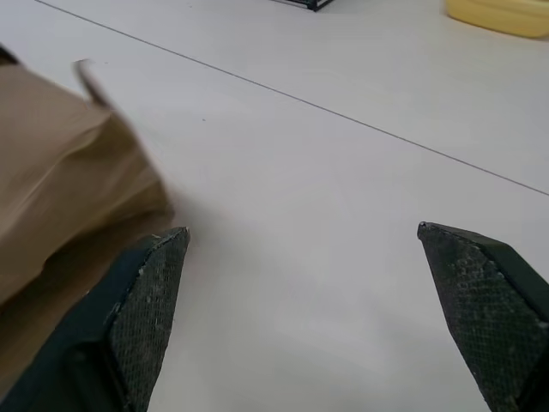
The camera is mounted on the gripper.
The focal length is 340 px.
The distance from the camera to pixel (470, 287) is 3.0 inches.
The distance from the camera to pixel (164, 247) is 3.3 inches.
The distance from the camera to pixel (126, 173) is 5.9 inches.
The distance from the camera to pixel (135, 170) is 6.1 inches.
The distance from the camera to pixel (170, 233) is 3.8 inches.
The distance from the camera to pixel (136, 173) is 6.1 inches.
